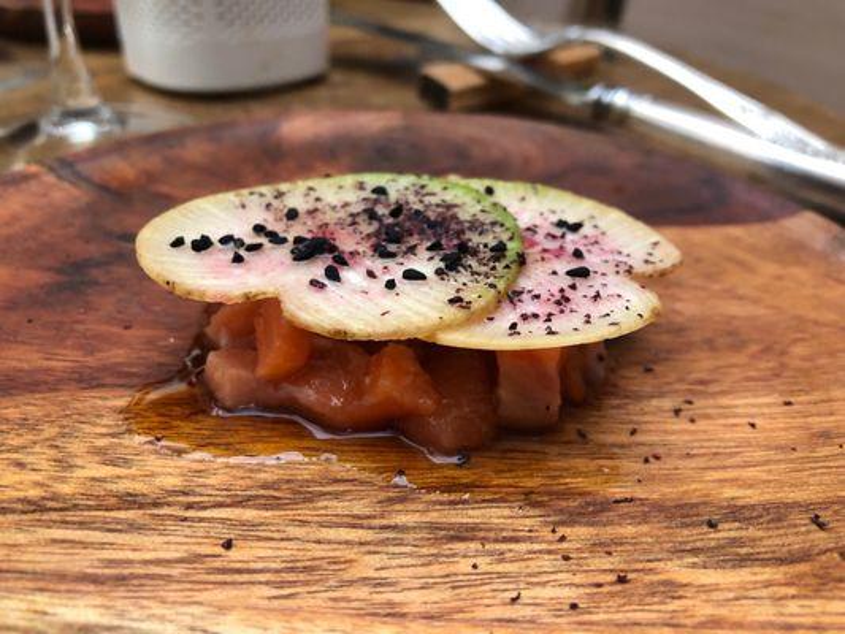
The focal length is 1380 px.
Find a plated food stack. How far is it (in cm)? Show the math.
Position in the image: (408, 298)
Opposite edges: (141, 265), (655, 308)
Size in pixels = √((655 − 141)² + (308 − 265)²) = 516 px
True size ≈ 8.6 cm
Depth = focal length × true size / size in pixels = 1380 × 8.6 / 516 = 23.0 cm
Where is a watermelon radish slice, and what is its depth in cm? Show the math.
Position in the image: (341, 252)
Opposite edges: (135, 246), (519, 259)
Size in pixels = √((519 − 135)² + (259 − 246)²) = 384 px
True size ≈ 6.5 cm
Depth = focal length × true size / size in pixels = 1380 × 6.5 / 384 = 23.4 cm
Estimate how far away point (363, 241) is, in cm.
23.6
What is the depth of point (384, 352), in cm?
22.5
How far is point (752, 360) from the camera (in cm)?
24.5
